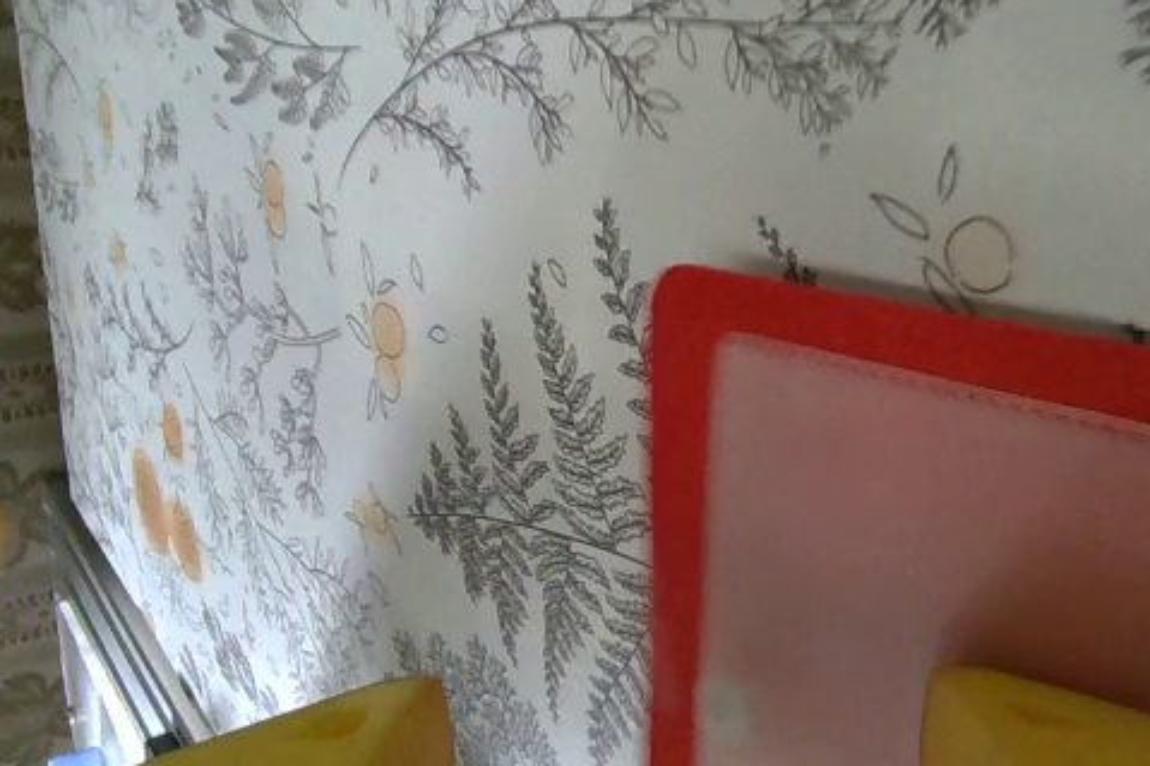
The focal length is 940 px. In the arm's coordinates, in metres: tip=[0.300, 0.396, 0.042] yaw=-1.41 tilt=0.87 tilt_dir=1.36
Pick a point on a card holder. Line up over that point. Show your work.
Card holder: at (985, 507)
Spot straight below the gripper: (838, 645)
Gap right in the image ~ 0.018 m
Gap up in the image ~ 0.020 m
Image right, in the arm's axes = (cos(yaw), sin(yaw)) = (cos(-1.41), sin(-1.41)) = (0.160, -0.987)
Image up, in the arm's axes = (-sin(yaw), cos(yaw)) = (0.987, 0.160)
Move = gap right * image right + gap up * image up = 0.018 * (0.160, -0.987) + 0.020 * (0.987, 0.160) = (0.023, -0.015) m
Goal = tip + move = (0.300, 0.396) + (0.023, -0.015) = (0.323, 0.381) m
Distance to move = sqrt(0.023**2 + (-0.015)**2) = 0.027 m
Already lined up (within 0.02 m)? 0.027 >= 0.02, so no
